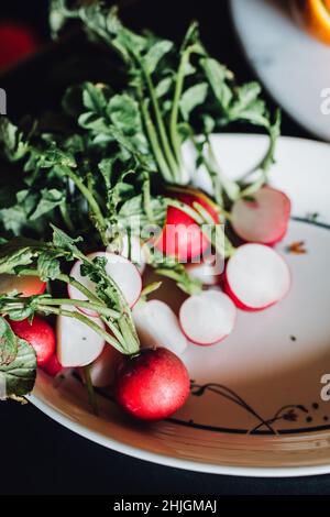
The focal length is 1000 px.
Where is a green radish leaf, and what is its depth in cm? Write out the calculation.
Location: (218, 80)
Edges: (208, 57), (228, 107)
Span in the image = √((228 - 208)² + (107 - 57)²) = 54 px
Actual span ≈ 2.5 cm
Distance from the camera = focal length × actual span / span in the image = 1000 × 2.5 / 54 = 46.3 cm
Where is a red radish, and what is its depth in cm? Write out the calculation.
Location: (152, 384)
Edges: (118, 402), (186, 369)
Span in the image = √((186 - 118)² + (402 - 369)²) = 76 px
Actual span ≈ 3.2 cm
Distance from the camera = focal length × actual span / span in the image = 1000 × 3.2 / 76 = 42.1 cm
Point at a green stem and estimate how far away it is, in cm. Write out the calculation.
Location: (176, 105)
Edges: (177, 161), (186, 48)
Span in the image = √((186 - 177)² + (161 - 48)²) = 113 px
Actual span ≈ 5.2 cm
Distance from the camera = focal length × actual span / span in the image = 1000 × 5.2 / 113 = 46.0 cm
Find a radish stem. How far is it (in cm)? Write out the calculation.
Location: (90, 391)
Edges: (85, 366), (96, 415)
Span in the image = √((96 - 85)² + (415 - 366)²) = 50 px
Actual span ≈ 2.1 cm
Distance from the camera = focal length × actual span / span in the image = 1000 × 2.1 / 50 = 42.0 cm
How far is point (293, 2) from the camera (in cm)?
48.7
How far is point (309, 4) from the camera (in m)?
0.473
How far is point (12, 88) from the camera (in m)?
0.516
